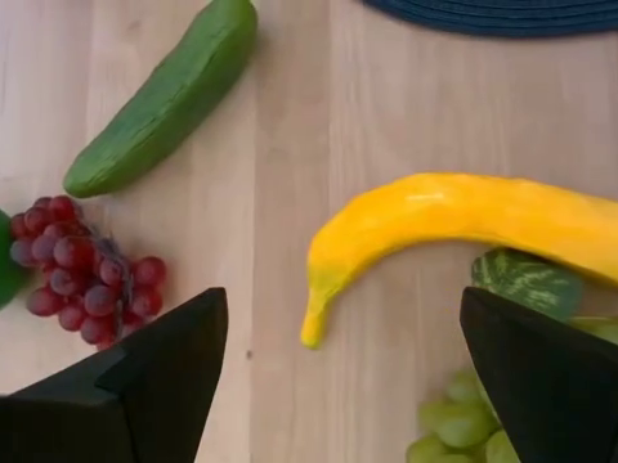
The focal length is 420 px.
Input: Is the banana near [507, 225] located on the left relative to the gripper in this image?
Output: no
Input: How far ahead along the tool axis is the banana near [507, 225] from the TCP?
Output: approximately 6.8 centimetres
